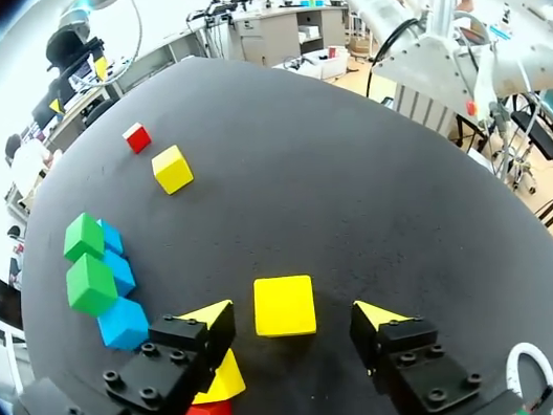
Query: Check the photo: how much farther is the surface at (361, 245) than the surface at (358, 328) (cm)?
Result: 5.2 centimeters
Query: When you look at this picture and think about how far things are from the camera, which would you say is nearer, the surface at (382, 61) or the surface at (353, 217)?
Result: the surface at (353, 217)
Query: Can you tell if the surface at (325, 63) is closer to the camera than the surface at (348, 359)? Answer yes or no.
Result: no
Query: how far away is the surface at (370, 380) from the camera in this shot
Measure in cm.
Result: 9.1 centimeters
Query: how far apart the surface at (348, 359) and the surface at (358, 328)
Measure in cm.
Result: 3.3 centimeters
Query: How far is the surface at (382, 61) from the surface at (353, 217) (cm)?
Result: 46.7 centimeters
Query: What is the Euclidean distance between the surface at (361, 245) and the surface at (370, 380) (cm)?
Result: 9.2 centimeters
